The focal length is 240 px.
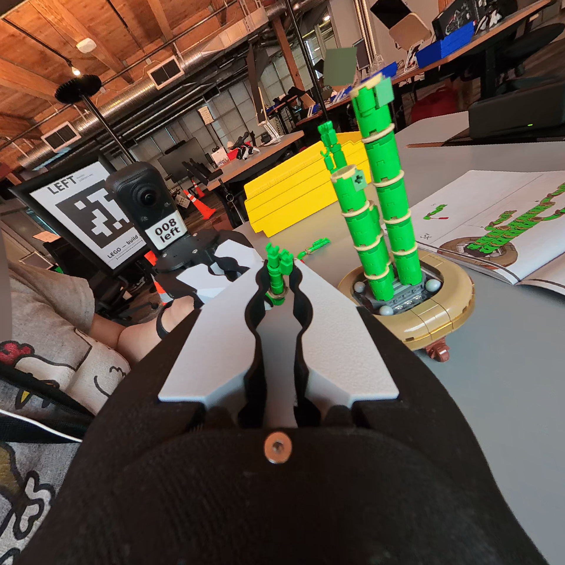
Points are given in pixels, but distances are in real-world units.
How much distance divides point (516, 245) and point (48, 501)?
439 mm

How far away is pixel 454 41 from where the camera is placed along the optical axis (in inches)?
62.39

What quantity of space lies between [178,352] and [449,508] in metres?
0.074

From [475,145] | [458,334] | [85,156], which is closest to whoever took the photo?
[458,334]

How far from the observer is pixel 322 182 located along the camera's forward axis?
0.506 metres

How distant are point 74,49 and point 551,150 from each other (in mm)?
6531

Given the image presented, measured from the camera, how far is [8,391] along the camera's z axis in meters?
0.207

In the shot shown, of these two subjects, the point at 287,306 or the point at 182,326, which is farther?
the point at 287,306

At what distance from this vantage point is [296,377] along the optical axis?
0.222 metres

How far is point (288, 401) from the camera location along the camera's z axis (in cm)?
21.8

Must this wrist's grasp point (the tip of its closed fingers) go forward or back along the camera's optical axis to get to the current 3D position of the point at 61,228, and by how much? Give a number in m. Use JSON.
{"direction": "forward", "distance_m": 0.501}

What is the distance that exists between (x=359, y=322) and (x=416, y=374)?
0.025 m

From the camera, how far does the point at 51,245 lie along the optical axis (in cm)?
173.4

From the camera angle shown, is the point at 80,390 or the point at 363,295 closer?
the point at 363,295

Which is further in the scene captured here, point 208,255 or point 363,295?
point 208,255

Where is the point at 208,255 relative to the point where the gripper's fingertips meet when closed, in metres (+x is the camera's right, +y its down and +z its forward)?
(-0.074, -0.014, 0.088)

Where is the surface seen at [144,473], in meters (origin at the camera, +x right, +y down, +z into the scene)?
(-0.027, 0.037, 0.047)

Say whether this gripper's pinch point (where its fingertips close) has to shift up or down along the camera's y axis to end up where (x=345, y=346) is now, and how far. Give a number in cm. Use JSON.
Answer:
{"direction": "down", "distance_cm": 3.4}

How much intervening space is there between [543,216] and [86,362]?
0.520 metres

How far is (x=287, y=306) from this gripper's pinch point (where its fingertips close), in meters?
0.181

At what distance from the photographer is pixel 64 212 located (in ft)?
2.155

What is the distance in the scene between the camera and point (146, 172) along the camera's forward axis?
208 mm

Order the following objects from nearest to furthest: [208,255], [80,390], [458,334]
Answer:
[458,334]
[208,255]
[80,390]

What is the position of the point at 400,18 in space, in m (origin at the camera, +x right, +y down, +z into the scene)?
(0.893, -1.999, 1.792)

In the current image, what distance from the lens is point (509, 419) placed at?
141 mm

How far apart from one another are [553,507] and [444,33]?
2.496 metres

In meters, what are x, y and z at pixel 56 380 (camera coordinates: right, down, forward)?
(-0.237, 0.103, 0.248)
